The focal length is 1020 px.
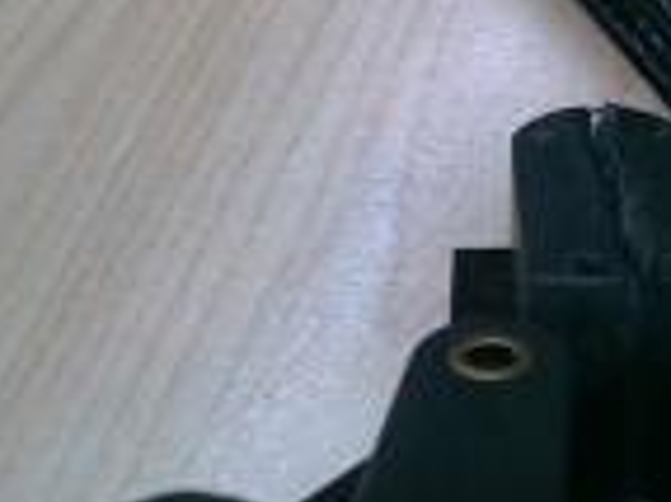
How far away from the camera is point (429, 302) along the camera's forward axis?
0.116m

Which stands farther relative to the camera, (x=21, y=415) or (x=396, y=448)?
(x=21, y=415)

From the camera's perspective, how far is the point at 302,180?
0.398 ft

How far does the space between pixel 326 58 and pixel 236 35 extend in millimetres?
12

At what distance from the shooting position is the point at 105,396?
0.121 m

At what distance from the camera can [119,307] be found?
12.2 centimetres

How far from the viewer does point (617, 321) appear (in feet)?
0.248

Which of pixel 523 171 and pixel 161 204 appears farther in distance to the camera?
pixel 161 204

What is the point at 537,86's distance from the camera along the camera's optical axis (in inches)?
4.68

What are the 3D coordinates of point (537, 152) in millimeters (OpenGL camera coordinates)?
(18, 9, -90)

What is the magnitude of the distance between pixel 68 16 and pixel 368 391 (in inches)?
2.35

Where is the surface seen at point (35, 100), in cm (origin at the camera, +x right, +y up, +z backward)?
(-3.6, 1.9, -12.9)

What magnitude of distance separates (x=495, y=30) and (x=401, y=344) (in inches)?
1.54

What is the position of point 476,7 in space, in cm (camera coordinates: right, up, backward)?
(1.7, 3.0, -12.2)

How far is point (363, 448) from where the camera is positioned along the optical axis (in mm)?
115

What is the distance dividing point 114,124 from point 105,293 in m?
0.020

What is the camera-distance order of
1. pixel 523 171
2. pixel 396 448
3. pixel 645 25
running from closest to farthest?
pixel 396 448
pixel 523 171
pixel 645 25

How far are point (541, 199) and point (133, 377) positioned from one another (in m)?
0.056

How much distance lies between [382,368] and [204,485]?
0.075 ft

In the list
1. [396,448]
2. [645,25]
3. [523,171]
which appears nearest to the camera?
[396,448]

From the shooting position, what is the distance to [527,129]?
0.341 ft

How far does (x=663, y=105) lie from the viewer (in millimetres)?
116

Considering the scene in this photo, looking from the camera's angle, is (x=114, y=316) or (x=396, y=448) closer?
(x=396, y=448)
